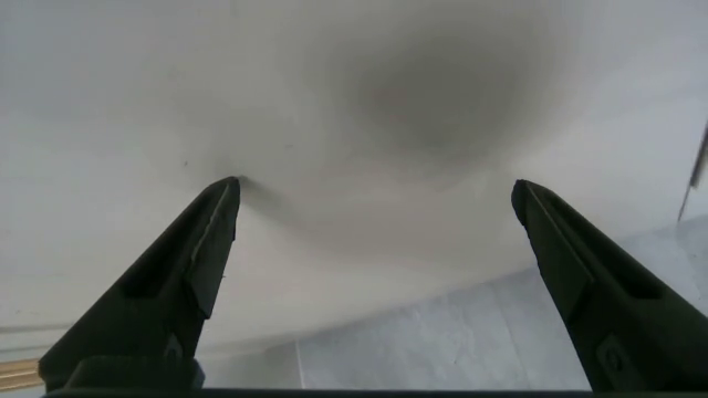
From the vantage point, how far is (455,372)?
0.702 meters

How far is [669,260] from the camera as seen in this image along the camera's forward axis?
0.523m

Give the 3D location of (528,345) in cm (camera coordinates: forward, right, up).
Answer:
(62.4, 30.7, -26.0)

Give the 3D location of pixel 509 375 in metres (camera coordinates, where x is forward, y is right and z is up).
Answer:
(0.637, 0.280, -0.318)

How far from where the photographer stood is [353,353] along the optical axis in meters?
0.861

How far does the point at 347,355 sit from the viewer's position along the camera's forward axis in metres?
0.873

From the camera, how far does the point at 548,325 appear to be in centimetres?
60.8

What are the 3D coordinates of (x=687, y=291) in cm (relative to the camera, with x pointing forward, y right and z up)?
(50.8, 47.6, -13.5)

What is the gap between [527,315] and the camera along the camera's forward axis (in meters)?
0.631

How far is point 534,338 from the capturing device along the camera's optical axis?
619mm

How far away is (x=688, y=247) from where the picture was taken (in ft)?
1.686

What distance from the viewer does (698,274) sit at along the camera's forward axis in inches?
19.75
